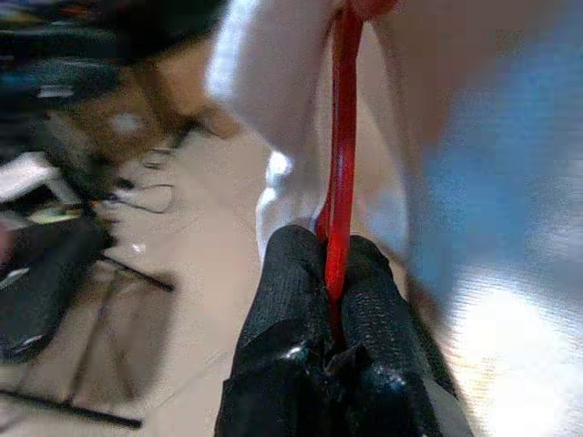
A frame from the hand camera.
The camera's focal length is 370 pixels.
**How far is the point at (31, 250) from where the picture was taken?**
86.3 centimetres

**Depth estimate for the point at (390, 228), please.**
9.4 centimetres

**how far is it the point at (33, 259) to the point at (281, 227)**
96.1 centimetres

**what's the real distance the point at (31, 250) to the point at (390, 228)**
99.8 centimetres

**Need to know how much deeper the point at (33, 259) is than the point at (358, 322).**
78.6 centimetres

